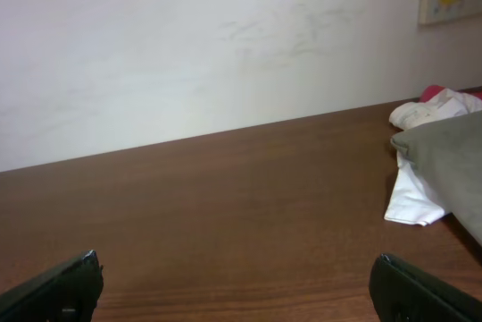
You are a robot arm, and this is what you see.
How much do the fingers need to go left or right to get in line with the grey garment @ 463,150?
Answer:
279 mm to the right
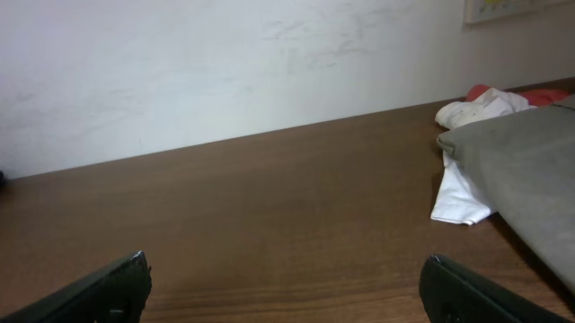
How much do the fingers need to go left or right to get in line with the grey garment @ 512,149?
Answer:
278 mm to the right
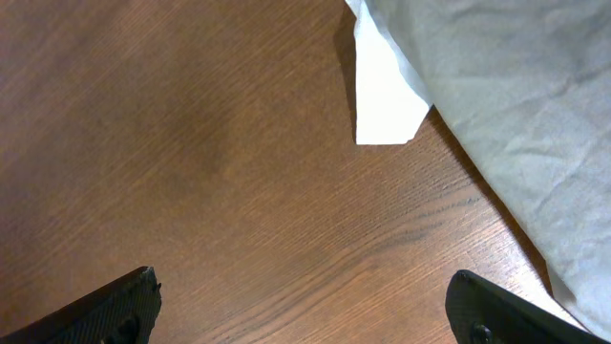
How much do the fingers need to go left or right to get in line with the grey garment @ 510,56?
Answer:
138 mm to the right
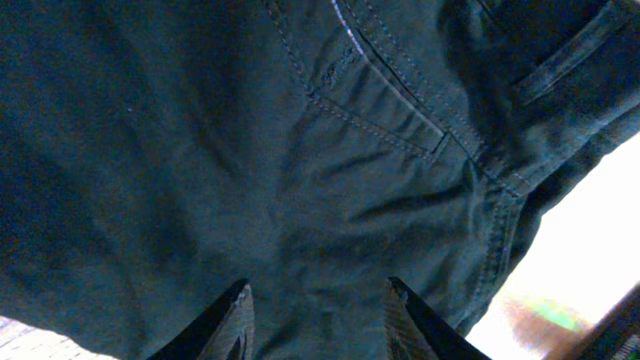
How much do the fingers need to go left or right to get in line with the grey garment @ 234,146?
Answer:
37 mm to the left
